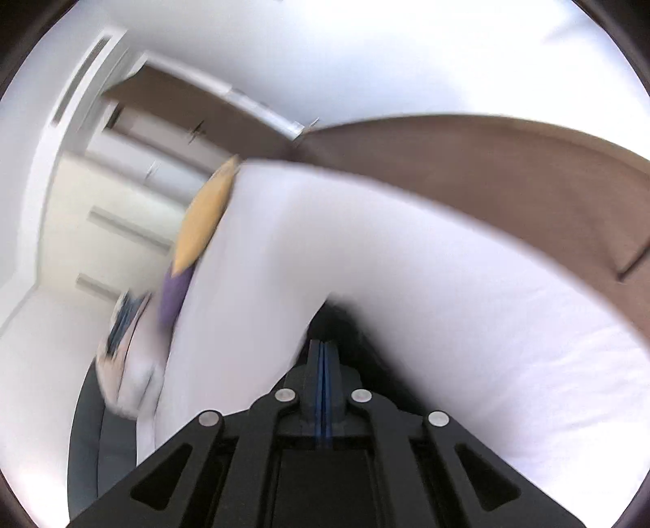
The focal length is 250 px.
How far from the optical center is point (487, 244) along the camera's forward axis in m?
0.143

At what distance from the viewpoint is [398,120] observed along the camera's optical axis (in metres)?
1.302

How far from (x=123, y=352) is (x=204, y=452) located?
4.351ft

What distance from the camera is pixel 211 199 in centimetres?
78.7

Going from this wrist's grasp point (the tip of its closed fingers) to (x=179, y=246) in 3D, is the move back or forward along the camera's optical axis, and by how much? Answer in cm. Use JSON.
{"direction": "forward", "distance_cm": 73.8}

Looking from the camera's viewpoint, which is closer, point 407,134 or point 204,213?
point 204,213

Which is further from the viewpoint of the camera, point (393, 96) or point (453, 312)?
point (393, 96)

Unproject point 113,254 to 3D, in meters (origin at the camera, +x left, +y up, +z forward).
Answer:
(2.124, 0.257, 1.807)

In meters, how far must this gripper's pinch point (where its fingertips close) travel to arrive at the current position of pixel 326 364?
0.026

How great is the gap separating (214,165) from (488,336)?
2.998 metres

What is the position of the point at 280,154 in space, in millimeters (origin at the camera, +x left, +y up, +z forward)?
(457, 1284, 2273)

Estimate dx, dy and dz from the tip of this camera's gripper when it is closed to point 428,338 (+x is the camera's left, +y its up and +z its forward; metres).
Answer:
(-0.067, -0.002, 0.023)

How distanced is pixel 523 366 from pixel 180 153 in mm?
3094

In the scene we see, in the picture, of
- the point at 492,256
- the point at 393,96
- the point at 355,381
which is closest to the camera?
the point at 355,381

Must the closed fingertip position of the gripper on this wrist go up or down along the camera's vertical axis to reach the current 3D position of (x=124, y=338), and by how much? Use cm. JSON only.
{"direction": "down", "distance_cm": 26.0}

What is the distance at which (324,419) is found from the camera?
7.4 cm

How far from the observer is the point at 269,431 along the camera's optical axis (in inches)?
2.47

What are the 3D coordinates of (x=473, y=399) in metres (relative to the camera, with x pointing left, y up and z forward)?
(-0.085, -0.068, 0.112)

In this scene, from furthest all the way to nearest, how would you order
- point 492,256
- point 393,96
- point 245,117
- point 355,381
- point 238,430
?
point 245,117, point 393,96, point 492,256, point 355,381, point 238,430

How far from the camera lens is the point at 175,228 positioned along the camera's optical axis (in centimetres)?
201.9

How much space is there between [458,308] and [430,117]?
4.616 feet

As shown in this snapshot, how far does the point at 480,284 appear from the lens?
0.452 ft

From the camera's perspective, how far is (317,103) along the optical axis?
1.611m

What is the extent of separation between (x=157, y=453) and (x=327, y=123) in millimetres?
2339

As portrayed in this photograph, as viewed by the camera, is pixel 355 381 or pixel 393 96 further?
pixel 393 96

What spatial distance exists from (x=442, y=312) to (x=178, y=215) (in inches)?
95.68

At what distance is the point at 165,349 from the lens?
39.27 inches
